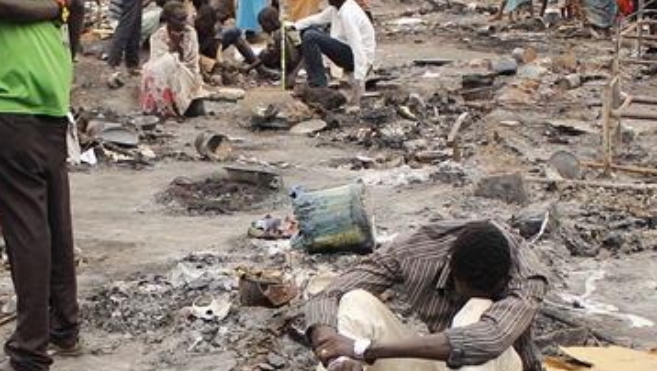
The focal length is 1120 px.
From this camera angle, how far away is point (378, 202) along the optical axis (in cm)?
778

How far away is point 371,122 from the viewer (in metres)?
10.9

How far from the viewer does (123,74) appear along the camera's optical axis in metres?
12.1

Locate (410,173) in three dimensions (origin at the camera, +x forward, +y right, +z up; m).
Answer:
(8.72, 0.62, 0.09)

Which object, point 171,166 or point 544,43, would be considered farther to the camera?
point 544,43

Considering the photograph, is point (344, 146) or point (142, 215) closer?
point (142, 215)

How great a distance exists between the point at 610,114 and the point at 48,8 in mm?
5114

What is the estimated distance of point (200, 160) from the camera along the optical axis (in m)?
9.41

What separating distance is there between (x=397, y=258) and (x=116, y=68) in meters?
9.32

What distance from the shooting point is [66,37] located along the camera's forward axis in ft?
16.7

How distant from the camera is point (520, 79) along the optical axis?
13.1 meters

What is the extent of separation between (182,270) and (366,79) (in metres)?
6.78

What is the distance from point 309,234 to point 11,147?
7.79 ft

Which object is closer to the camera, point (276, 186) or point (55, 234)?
point (55, 234)

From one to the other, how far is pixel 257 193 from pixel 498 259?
449 cm

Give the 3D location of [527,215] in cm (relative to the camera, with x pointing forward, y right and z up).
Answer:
(688, 118, -19)

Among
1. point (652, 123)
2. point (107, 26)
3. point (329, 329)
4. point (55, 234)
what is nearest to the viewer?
point (329, 329)

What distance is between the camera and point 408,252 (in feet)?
13.0

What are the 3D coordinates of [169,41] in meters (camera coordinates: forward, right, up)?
(11.50, -1.63, 1.48)

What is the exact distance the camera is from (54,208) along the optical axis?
14.7ft

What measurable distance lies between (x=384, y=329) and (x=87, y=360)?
1.65 meters

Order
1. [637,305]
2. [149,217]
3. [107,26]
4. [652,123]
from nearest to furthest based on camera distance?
[637,305] → [149,217] → [652,123] → [107,26]
